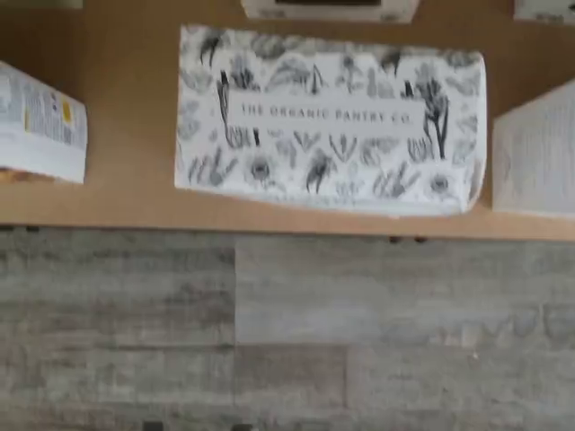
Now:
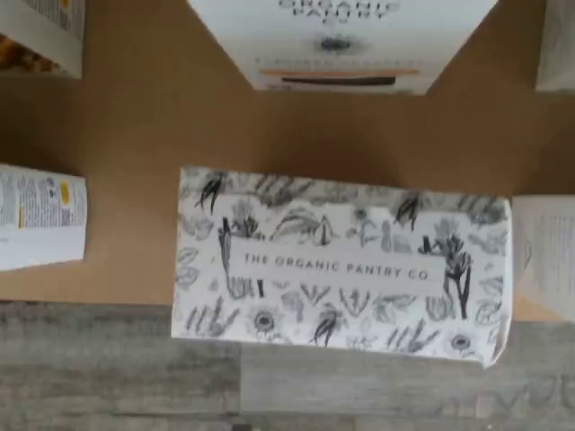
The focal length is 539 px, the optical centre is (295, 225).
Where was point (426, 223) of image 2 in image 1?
[407, 68]
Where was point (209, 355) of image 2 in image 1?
[205, 289]
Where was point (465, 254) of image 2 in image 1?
[443, 96]
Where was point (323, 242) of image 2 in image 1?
[314, 91]
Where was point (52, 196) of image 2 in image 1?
[55, 110]
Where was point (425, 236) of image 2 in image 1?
[407, 81]
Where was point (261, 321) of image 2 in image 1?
[258, 169]
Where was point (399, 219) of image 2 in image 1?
[383, 66]
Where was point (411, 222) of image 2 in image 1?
[394, 68]
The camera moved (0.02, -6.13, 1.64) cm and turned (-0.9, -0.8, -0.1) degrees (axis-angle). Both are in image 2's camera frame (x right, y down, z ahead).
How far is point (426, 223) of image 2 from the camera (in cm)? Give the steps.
In image 1: (407, 68)
Lens distortion: small
Without the rotation = (407, 68) rotated by (0.9, 0.8, 0.1) degrees = (416, 58)
Parallax in y = 58 − 223 = -165 px
Pixels from centre = 58 − 225 = -167 px
Depth = (focal length × move down − pixels from centre × move ahead) ÷ parallax = (539 × (-6.13) − (-167) × 1.64) ÷ (-165) = (-3304.07 − (-273.88)) ÷ (-165) = -3030.19 ÷ (-165) = 18.4 cm
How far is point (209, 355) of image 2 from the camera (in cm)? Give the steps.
In image 1: (205, 289)
Lens distortion: small
Without the rotation = (205, 289) rotated by (0.9, 0.8, 0.1) degrees = (213, 280)
Parallax in y = 280 − 355 = -75 px
Pixels from centre = 280 − 225 = 55 px
Depth = (focal length × move down − pixels from centre × move ahead) ÷ parallax = (539 × (-6.13) − 55 × 1.64) ÷ (-75) = (-3304.07 − 90.2) ÷ (-75) = -3394.27 ÷ (-75) = 45.3 cm
